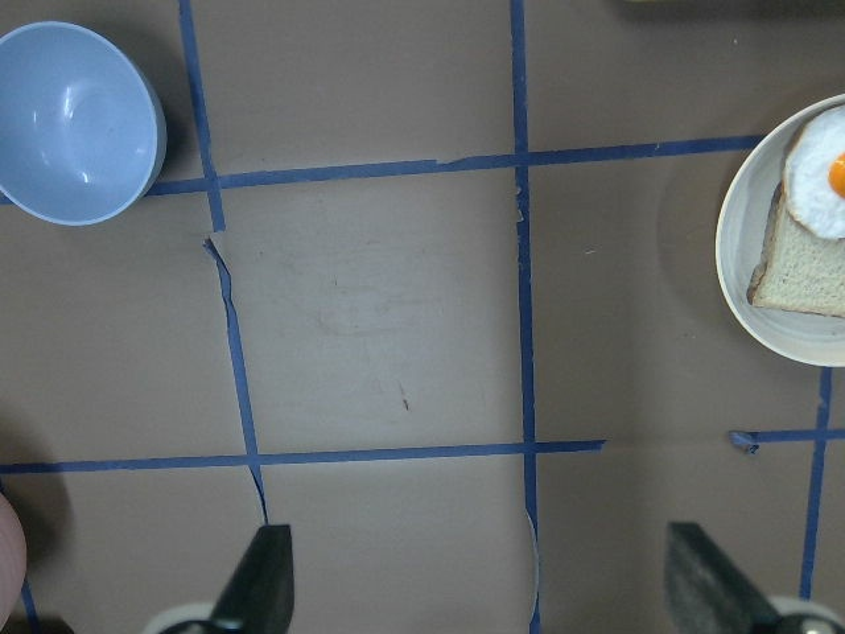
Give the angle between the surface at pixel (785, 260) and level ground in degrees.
2
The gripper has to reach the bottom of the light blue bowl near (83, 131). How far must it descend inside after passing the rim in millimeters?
41
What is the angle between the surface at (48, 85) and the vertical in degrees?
51
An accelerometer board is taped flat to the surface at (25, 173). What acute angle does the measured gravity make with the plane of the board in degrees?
35
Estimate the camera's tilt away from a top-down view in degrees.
14
